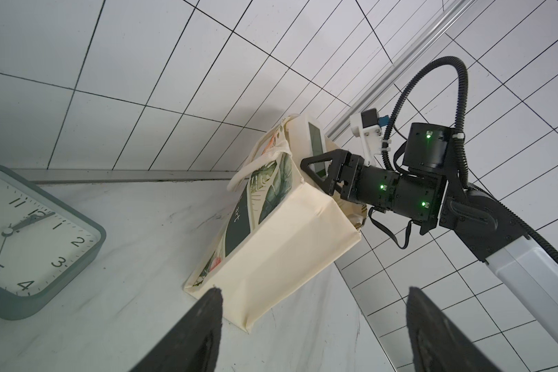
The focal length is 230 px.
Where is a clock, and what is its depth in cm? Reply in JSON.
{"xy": [34, 241], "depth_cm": 25.4}
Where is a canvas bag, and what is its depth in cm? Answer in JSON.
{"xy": [287, 231], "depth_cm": 32.8}
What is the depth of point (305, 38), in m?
0.43
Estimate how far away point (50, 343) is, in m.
0.24
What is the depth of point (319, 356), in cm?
46.1
